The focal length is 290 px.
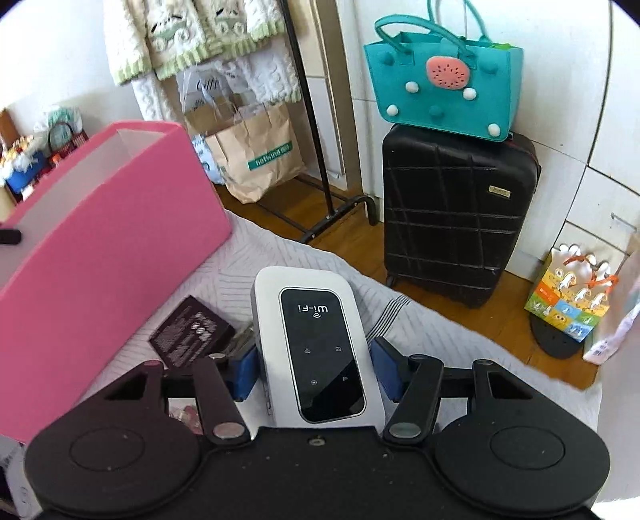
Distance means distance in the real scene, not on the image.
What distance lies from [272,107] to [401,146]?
2.048 ft

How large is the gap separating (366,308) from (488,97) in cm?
51.7

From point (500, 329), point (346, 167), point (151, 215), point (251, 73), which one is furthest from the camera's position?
point (346, 167)

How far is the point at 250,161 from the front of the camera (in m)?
1.024

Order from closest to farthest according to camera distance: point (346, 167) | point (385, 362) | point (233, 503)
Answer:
point (233, 503)
point (385, 362)
point (346, 167)

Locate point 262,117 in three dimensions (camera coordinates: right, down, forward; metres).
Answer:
(-0.194, -0.573, 0.965)

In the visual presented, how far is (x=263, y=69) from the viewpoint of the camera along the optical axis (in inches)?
35.86

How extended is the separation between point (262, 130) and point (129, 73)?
1.765 ft

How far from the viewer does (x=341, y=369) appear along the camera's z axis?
119 millimetres

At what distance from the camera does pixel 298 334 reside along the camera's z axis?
12.3 centimetres

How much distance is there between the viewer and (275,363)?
11.2 centimetres

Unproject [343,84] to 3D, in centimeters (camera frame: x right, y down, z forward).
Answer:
(10.6, -72.3, 96.2)

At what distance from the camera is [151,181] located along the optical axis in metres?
0.169

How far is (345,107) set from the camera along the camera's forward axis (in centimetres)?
103.8

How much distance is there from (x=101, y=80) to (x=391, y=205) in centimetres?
141.7

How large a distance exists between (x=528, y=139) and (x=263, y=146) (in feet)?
2.877

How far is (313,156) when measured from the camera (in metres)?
1.245

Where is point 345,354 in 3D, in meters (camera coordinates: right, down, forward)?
(0.013, 0.034, 0.124)

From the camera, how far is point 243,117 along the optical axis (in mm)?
958

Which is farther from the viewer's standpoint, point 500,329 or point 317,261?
point 500,329

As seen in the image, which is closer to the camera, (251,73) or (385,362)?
(385,362)

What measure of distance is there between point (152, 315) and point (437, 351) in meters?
0.210

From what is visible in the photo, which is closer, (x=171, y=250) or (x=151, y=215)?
(x=151, y=215)
